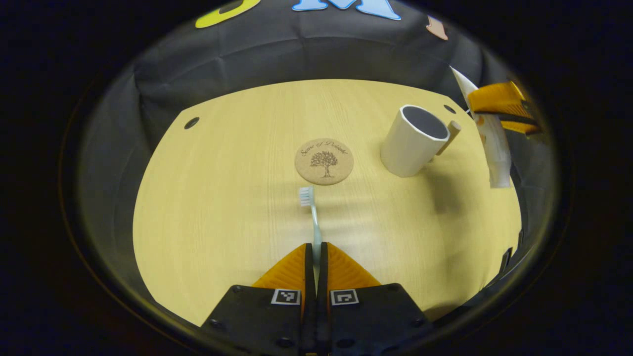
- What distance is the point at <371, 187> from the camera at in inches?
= 9
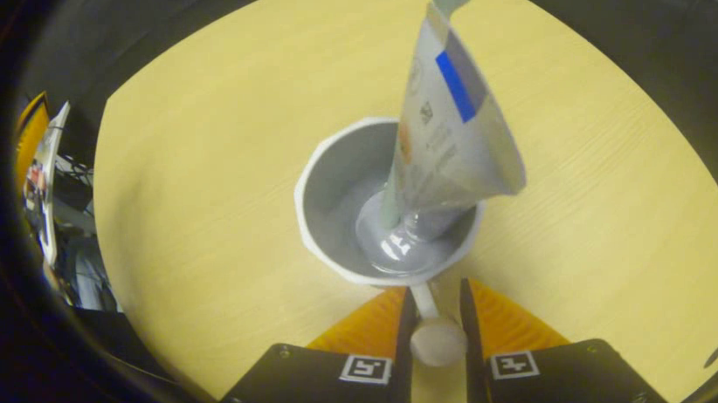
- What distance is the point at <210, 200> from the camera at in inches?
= 10
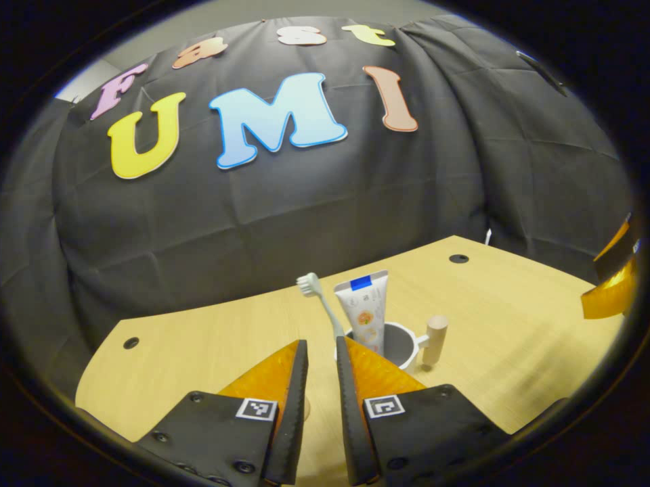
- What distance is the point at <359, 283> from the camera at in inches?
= 7
